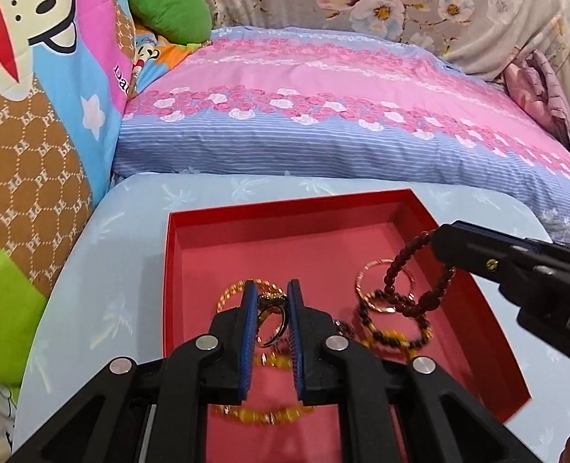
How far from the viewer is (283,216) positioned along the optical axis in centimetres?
26.0

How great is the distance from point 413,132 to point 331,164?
157mm

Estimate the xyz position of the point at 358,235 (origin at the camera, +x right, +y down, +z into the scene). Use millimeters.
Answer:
(77, 5, 290)

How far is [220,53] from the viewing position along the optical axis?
62.5 centimetres

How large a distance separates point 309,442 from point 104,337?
0.18 meters

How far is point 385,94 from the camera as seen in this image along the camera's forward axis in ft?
1.67

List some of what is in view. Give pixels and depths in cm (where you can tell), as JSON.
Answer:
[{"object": "dark red bead bracelet", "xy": [413, 279]}, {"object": "pale blue table", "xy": [105, 284], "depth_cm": 22.6}, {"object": "red tray", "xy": [497, 330], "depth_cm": 16.9}, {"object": "gold ring", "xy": [271, 314]}]

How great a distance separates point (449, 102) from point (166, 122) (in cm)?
62.6

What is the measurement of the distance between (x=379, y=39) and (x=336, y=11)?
200mm

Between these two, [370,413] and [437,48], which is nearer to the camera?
[370,413]

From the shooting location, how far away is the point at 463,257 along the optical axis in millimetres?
108

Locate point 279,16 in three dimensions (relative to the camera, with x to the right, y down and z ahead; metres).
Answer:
(-0.009, -0.793, 0.834)

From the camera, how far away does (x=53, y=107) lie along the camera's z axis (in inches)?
7.95

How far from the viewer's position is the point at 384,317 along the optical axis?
0.23 meters

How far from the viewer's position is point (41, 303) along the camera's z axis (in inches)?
7.73

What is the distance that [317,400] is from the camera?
0.07 metres

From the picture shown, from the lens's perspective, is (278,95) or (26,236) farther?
(278,95)

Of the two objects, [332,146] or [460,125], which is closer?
[332,146]
